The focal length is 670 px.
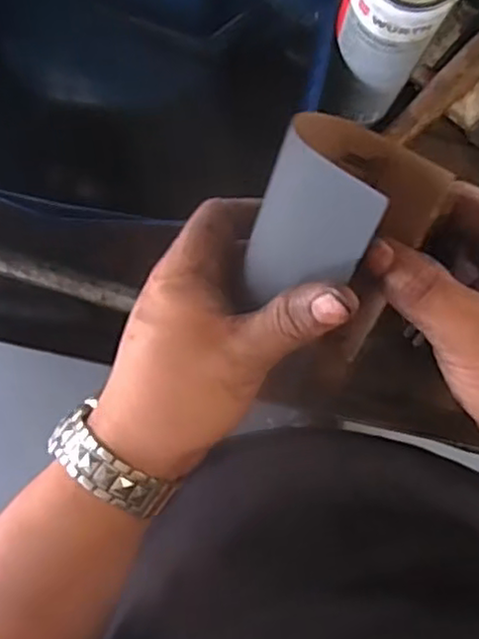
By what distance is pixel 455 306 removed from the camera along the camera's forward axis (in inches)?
10.38

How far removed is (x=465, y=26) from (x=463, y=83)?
0.197ft

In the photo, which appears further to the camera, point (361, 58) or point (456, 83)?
point (456, 83)

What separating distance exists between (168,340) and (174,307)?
16 mm

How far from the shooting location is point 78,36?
1.926 ft

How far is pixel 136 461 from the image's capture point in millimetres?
278

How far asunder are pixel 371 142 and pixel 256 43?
34.9cm

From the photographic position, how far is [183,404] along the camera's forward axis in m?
0.274

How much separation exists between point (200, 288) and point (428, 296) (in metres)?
0.095

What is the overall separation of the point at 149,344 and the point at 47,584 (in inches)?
4.43

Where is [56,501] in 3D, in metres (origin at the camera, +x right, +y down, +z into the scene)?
(-0.078, 0.079, 0.278)

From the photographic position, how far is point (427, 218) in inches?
10.93

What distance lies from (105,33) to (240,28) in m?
0.114

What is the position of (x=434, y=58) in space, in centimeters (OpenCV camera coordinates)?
(16.1, -21.0, 57.9)

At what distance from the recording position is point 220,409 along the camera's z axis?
0.280 meters

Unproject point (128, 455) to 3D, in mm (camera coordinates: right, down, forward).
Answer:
(-47, 59, 278)

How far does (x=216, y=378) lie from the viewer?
27.5 cm

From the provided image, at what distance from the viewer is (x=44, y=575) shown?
0.902 ft

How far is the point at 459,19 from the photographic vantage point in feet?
1.914
